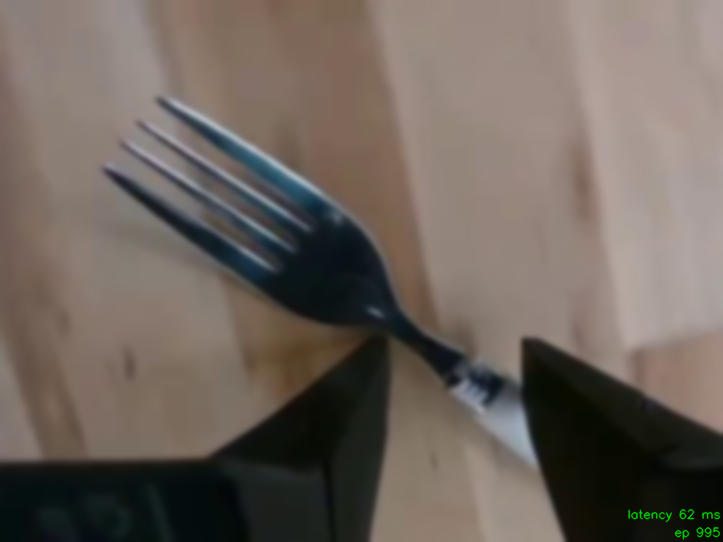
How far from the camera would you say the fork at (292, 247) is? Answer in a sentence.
The depth of the fork at (292, 247) is 4.1 in.
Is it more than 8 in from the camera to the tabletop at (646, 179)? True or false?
False
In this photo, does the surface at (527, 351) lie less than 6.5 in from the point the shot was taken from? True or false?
True
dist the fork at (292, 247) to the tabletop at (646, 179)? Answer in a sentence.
The 3D distance between the fork at (292, 247) and the tabletop at (646, 179) comes to 3.2 in.
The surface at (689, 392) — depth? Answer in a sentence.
From the viewpoint of this photo, the surface at (689, 392) is 4.4 in away.
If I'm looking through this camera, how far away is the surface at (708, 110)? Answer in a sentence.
The surface at (708, 110) appears at a camera distance of 4.2 in.
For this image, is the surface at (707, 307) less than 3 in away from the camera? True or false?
False
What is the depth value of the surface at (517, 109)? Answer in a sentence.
The camera depth at the surface at (517, 109) is 4.1 in.
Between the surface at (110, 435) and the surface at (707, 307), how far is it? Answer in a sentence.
The estimated distance from the surface at (110, 435) to the surface at (707, 307) is 5.5 in.
